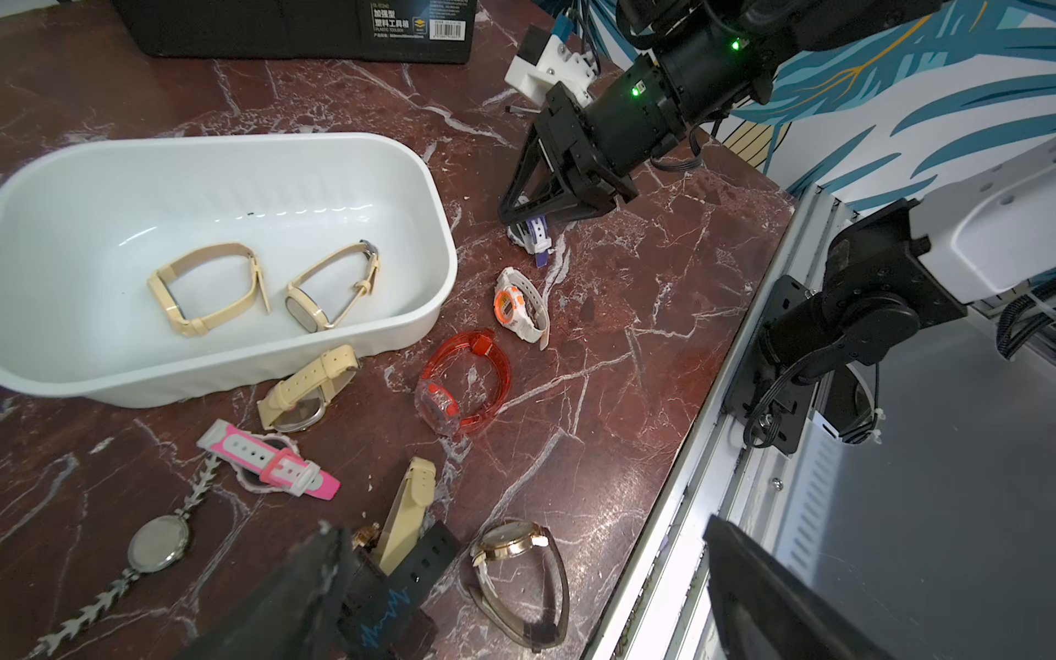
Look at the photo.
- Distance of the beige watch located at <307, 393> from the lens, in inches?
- 9.2 inches
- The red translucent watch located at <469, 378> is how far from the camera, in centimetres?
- 29.9 centimetres
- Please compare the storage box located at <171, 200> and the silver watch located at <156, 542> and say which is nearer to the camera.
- The silver watch
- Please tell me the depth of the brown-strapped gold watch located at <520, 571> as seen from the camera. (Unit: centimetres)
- 25.0 centimetres
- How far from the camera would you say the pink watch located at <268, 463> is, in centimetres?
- 20.8 centimetres
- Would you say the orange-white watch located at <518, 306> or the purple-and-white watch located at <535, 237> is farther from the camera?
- The purple-and-white watch
